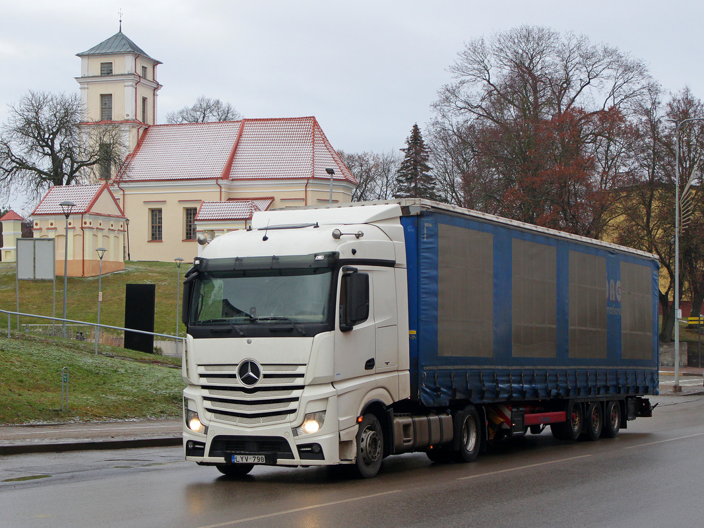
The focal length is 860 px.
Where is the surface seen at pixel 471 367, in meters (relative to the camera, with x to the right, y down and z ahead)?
(1.79, 1.55, 12.80)

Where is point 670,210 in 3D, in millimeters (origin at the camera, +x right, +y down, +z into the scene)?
(18833, -3146, 50323)

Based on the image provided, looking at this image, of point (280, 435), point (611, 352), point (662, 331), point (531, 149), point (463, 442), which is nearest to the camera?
point (280, 435)

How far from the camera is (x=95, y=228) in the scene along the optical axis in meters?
59.4

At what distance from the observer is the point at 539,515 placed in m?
8.51

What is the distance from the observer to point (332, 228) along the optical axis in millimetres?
10936

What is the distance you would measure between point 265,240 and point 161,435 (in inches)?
275

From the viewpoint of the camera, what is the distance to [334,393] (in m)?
10.1

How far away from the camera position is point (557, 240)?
1576 centimetres

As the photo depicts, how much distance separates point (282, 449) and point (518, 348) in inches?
215

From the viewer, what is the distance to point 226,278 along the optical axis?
1072 cm

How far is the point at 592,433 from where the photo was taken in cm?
1713

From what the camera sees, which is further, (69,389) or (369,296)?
(69,389)

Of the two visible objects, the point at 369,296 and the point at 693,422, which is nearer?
the point at 369,296

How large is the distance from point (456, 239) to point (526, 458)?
3.94 m

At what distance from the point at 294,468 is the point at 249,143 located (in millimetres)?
61300

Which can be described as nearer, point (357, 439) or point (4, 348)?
point (357, 439)

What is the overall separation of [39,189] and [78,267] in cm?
1523

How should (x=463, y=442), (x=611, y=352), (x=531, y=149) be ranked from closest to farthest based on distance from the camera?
(x=463, y=442) < (x=611, y=352) < (x=531, y=149)

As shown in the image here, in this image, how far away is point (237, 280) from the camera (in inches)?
419

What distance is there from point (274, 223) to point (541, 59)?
147 ft

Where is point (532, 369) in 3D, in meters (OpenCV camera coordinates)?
(3.06, 1.80, 14.47)

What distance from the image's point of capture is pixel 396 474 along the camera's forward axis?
11.7m
